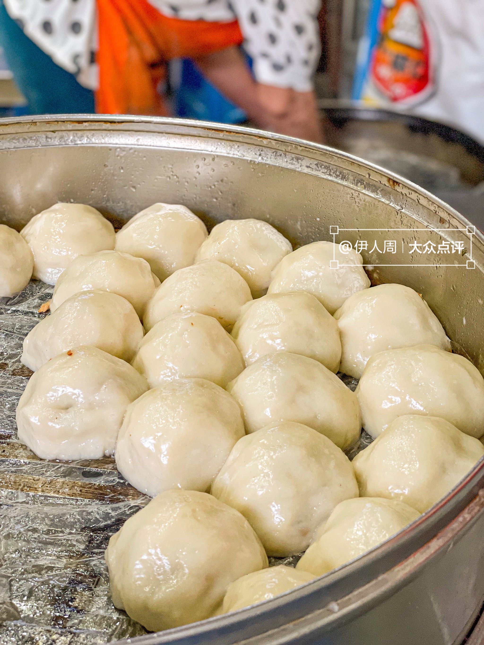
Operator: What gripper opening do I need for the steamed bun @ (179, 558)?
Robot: 7.3 cm
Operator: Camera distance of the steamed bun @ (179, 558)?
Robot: 42.8 cm
